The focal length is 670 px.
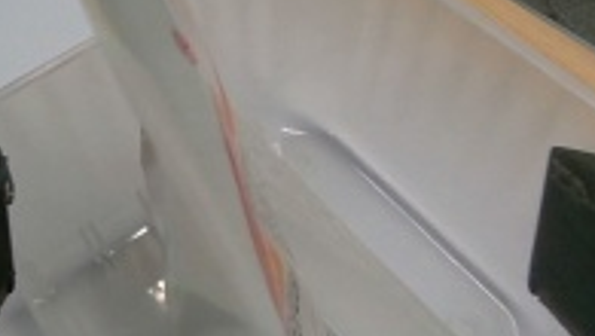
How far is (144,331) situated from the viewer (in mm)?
231

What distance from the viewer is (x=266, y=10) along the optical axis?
22.8cm

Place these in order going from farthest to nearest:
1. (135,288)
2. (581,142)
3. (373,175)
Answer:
(373,175) → (135,288) → (581,142)

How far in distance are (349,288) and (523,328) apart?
0.196 ft

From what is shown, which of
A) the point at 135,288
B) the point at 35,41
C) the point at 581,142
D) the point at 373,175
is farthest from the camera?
the point at 35,41

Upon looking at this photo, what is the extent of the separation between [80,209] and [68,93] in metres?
0.051

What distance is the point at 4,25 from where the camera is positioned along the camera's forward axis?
1.014ft

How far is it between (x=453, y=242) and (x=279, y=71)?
90mm

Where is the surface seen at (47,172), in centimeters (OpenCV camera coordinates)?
(-7.8, 0.1, 19.9)

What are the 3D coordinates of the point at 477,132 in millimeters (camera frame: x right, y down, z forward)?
(55, -11, 216)

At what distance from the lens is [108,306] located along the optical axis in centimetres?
23.4

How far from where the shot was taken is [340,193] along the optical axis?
0.871 ft

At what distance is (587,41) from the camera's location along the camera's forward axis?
1.200 m

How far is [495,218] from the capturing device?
230mm

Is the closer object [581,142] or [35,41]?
[581,142]

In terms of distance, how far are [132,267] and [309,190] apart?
7.5 cm

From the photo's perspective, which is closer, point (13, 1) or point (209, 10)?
point (209, 10)

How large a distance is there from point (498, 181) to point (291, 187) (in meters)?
0.080

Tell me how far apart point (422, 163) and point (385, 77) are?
3.4 cm

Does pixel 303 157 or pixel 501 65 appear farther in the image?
pixel 303 157

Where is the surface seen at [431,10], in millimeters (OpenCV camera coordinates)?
(39, -47, 203)

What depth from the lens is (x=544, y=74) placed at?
187mm

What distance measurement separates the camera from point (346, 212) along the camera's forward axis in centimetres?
26.1
